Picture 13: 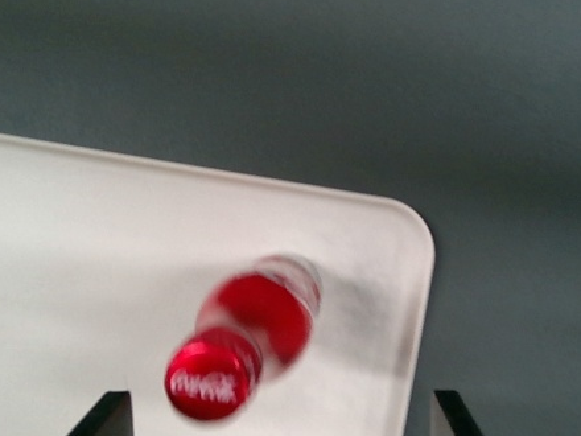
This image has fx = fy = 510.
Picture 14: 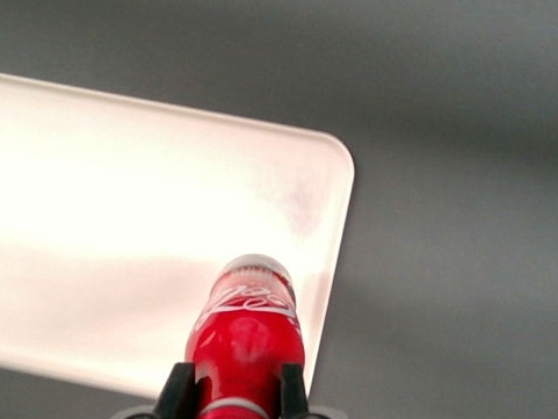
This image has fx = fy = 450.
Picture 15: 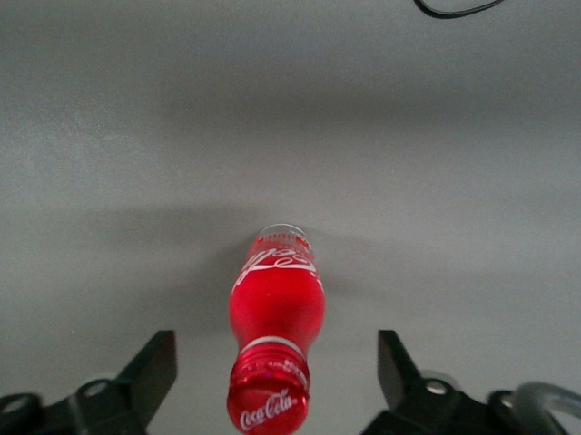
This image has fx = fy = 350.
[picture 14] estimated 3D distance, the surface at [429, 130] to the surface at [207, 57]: 211 mm
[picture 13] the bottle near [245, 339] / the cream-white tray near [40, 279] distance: 226 mm
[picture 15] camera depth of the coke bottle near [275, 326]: 144 mm
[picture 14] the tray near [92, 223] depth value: 404 mm
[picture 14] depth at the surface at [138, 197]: 405 mm
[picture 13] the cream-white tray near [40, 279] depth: 347 mm
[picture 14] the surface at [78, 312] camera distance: 406 mm
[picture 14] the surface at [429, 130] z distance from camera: 414 mm
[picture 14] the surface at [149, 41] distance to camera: 401 mm
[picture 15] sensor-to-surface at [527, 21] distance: 270 mm
